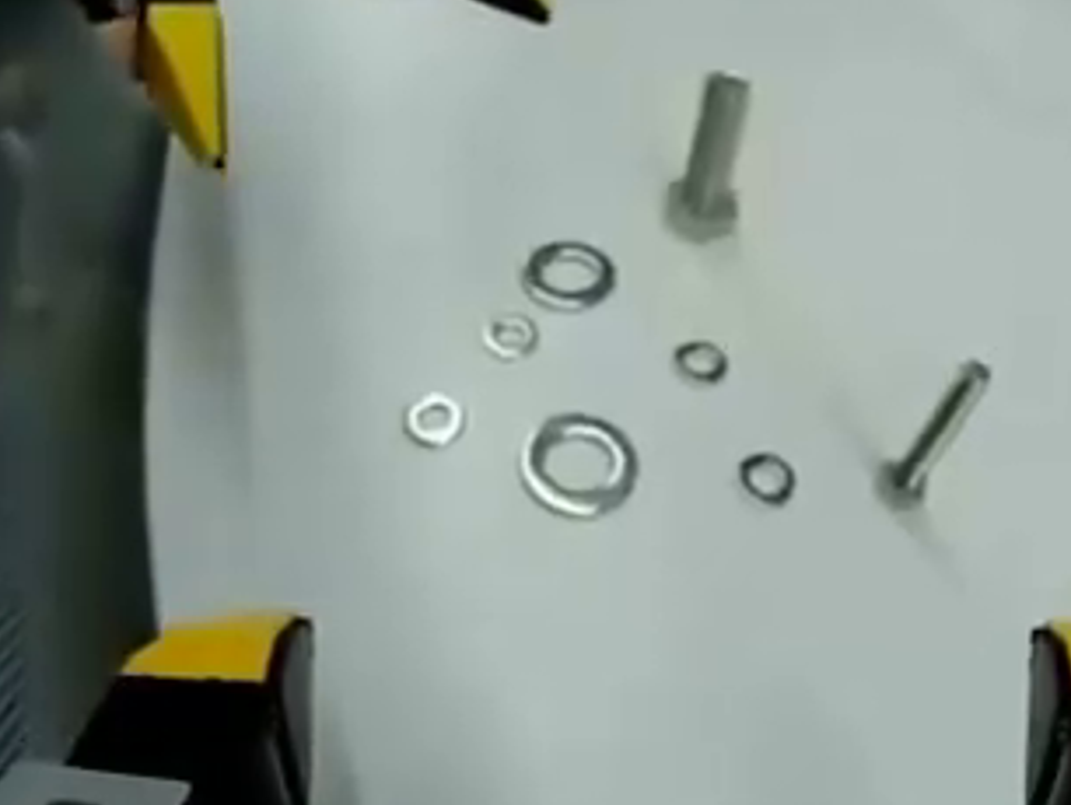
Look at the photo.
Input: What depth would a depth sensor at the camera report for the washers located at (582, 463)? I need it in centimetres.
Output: about 22.5 cm
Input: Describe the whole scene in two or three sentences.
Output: Several metal rings of different sizes lie on a pale, smooth surface, with two metal bolts standing or leaning to the right of them. Yellow and black parts, likely belonging to a gripper, show at the edges of the view. A dark, blurry area runs down the left side.
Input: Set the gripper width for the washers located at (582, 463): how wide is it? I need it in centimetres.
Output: about 3.4 cm
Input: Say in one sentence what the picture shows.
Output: The picture shows two silvery bolts and six small ring-shaped metal pieces spread out on a whitish surface, with yellow and black parts around the edges.
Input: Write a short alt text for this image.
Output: Loose metal bolts and rings on a pale surface, framed by yellow and black parts.
